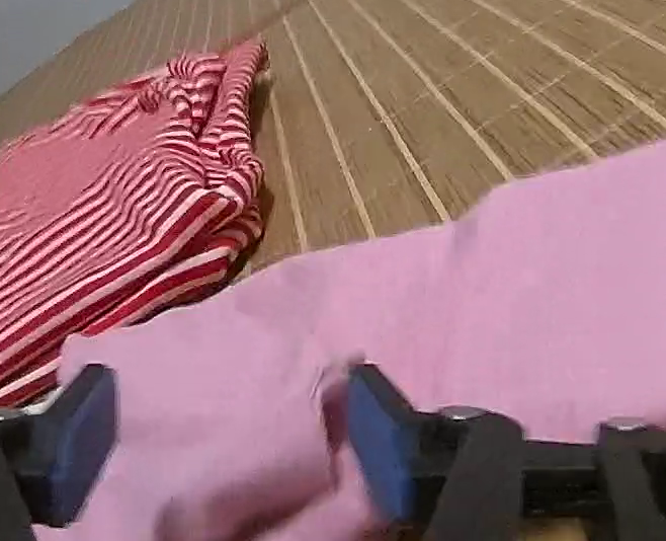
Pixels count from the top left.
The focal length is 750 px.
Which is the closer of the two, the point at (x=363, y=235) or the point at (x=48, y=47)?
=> point at (x=363, y=235)
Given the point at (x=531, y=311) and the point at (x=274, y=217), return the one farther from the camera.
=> point at (x=274, y=217)
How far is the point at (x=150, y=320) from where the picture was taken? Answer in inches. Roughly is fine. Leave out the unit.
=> 12
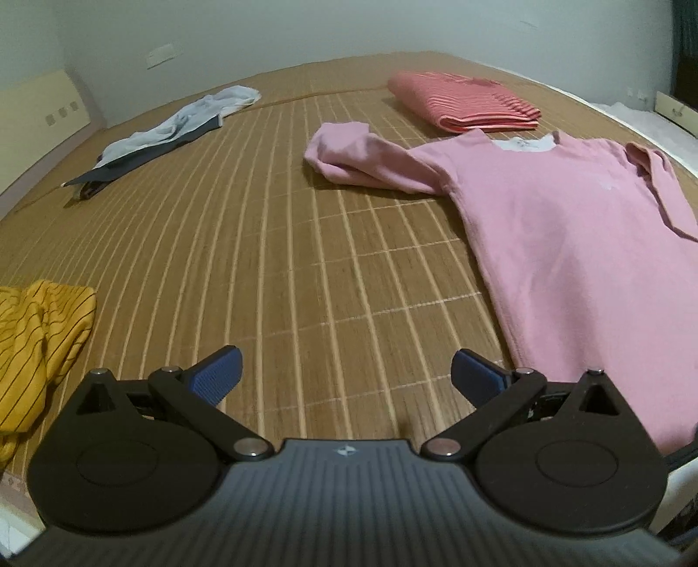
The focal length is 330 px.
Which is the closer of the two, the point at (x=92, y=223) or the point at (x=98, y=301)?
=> point at (x=98, y=301)
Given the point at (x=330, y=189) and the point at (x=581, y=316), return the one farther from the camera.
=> point at (x=330, y=189)
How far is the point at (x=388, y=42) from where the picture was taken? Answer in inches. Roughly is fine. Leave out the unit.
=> 56
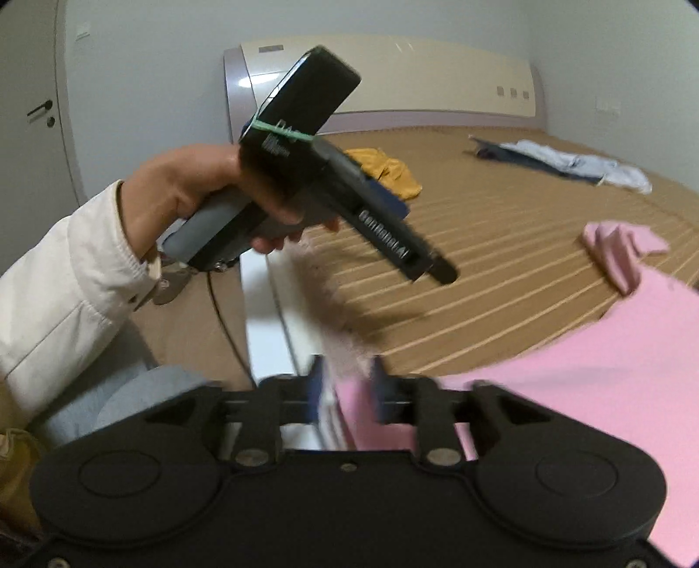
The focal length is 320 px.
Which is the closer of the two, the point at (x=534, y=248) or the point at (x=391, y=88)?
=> point at (x=534, y=248)
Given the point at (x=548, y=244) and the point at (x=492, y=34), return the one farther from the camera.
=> point at (x=492, y=34)
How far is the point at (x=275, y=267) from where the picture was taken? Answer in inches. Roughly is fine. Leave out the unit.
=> 16
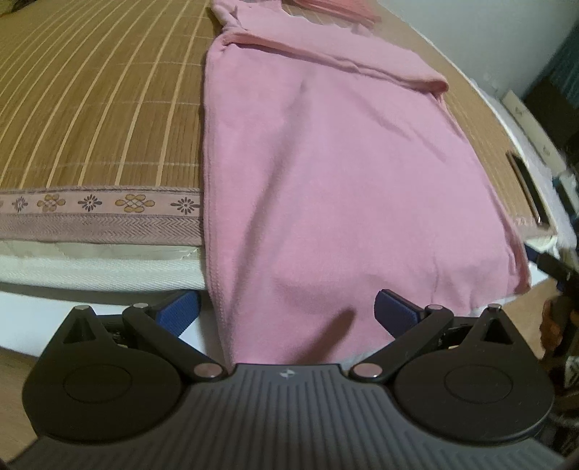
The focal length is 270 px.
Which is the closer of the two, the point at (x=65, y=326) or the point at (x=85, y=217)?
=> point at (x=65, y=326)
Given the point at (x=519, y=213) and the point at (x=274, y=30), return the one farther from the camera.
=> point at (x=519, y=213)
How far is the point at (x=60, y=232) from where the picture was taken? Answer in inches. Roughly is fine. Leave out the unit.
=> 5
